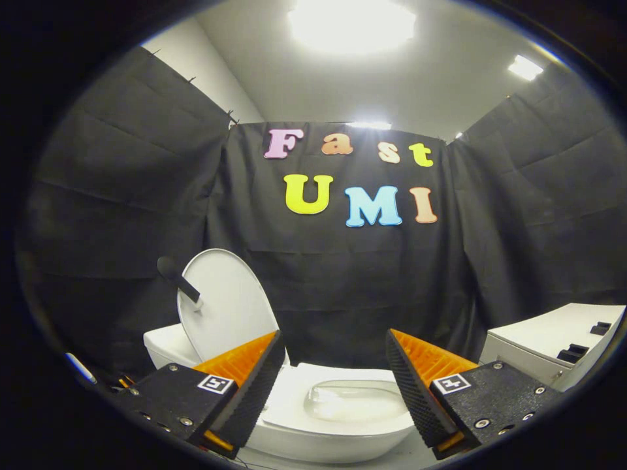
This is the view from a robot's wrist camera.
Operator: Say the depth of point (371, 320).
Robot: 111.1 centimeters
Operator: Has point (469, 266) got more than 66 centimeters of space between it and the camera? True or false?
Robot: True
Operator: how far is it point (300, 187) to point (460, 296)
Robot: 136.3 centimeters
